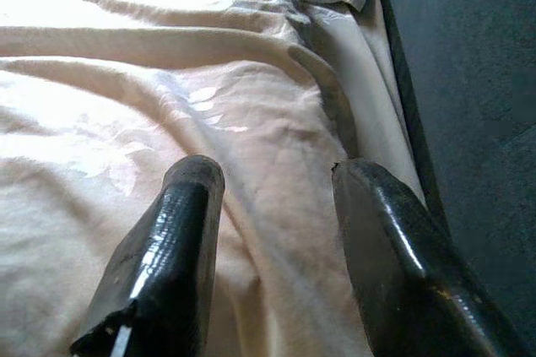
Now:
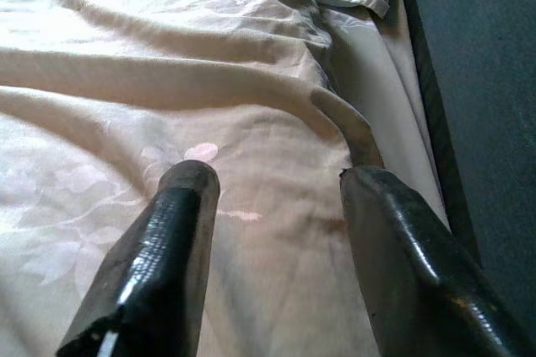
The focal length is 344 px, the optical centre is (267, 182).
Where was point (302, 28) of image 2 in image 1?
[284, 8]
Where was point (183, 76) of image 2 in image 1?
[186, 41]
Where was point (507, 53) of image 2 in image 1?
[453, 22]
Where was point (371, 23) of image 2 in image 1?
[350, 15]
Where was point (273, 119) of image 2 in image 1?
[258, 69]
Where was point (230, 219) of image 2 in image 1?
[226, 132]
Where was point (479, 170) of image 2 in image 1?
[438, 122]
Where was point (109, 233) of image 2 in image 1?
[134, 145]
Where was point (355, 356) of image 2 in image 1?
[320, 212]
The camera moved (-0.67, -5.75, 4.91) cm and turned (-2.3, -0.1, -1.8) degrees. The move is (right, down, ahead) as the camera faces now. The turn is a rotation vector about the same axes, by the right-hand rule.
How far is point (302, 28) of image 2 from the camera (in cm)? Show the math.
Same point in image 1: (284, 8)
Lens distortion: small
Corrected for the turn = (284, 8) rotated by (2.3, 0.1, 1.8) degrees = (291, -9)
Parallax in y = -9 - 28 = -37 px
Pixels from centre = -9 - 182 = -191 px
Depth = (focal length × move down - pixels from centre × move ahead) / parallax = (344 × (-5.75) - (-191) × 4.91) / (-37) = (-1978 - (-937.81)) / (-37) = -1040.19 / (-37) = 28.1 cm
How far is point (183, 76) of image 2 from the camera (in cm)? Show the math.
Same point in image 1: (186, 41)
Lens distortion: small
Corrected for the turn = (186, 41) rotated by (2.3, 0.1, 1.8) degrees = (190, 22)
Parallax in y = 22 - 76 = -54 px
Pixels from centre = 22 - 182 = -160 px
Depth = (focal length × move down - pixels from centre × move ahead) / parallax = (344 × (-5.75) - (-160) × 4.91) / (-54) = (-1978 - (-785.6)) / (-54) = -1192.4 / (-54) = 22.1 cm
